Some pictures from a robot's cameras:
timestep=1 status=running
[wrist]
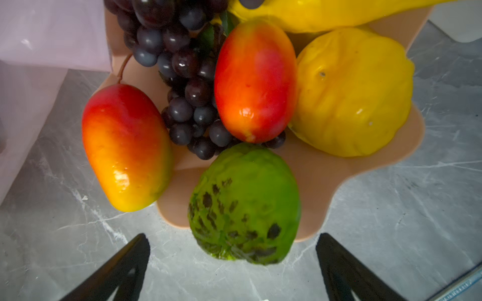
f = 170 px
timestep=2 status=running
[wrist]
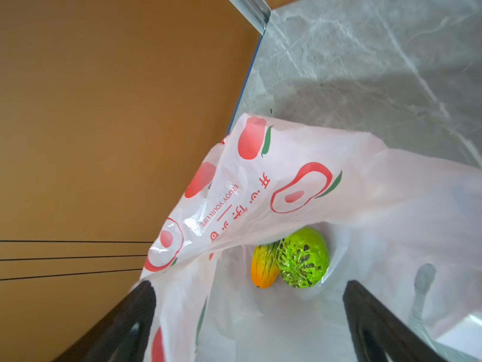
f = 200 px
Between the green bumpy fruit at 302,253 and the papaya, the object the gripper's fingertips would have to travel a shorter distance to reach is the green bumpy fruit.
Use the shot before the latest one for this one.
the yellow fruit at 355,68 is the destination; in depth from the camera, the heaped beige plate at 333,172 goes closer
